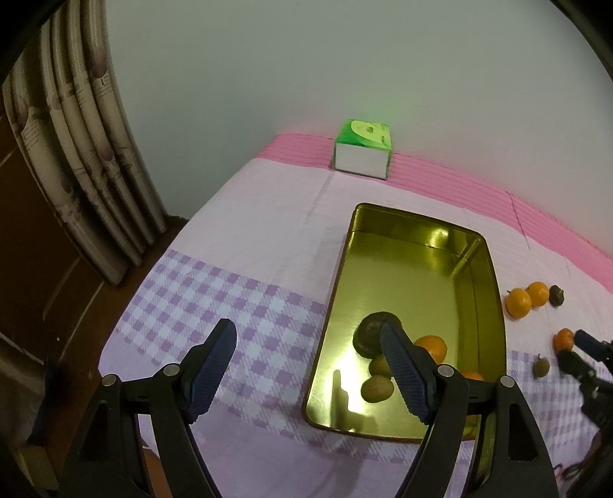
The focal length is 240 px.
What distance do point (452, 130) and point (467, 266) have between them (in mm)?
299

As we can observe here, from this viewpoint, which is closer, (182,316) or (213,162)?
(182,316)

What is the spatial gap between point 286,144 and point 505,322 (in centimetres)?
50.6

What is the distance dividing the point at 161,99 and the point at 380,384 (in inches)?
32.92

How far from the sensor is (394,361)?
0.09m

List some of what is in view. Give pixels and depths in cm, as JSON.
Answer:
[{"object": "shiny gold rectangular tin", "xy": [402, 268], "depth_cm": 26.4}]

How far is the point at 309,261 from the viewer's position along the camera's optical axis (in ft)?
0.89

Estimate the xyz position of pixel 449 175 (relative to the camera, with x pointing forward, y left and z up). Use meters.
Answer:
(0.405, -0.297, 0.176)

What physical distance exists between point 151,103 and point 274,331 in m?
0.79

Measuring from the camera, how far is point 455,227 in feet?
0.81

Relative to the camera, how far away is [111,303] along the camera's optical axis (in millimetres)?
795

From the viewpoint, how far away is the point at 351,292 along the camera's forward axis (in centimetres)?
24.6

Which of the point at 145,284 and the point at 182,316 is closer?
the point at 182,316

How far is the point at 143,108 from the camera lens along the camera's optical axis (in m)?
0.52

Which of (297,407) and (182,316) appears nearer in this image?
(297,407)

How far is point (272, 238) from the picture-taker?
0.964ft

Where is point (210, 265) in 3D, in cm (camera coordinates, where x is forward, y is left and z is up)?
(26.8, 11.8, -0.7)

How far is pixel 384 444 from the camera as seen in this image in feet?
0.49
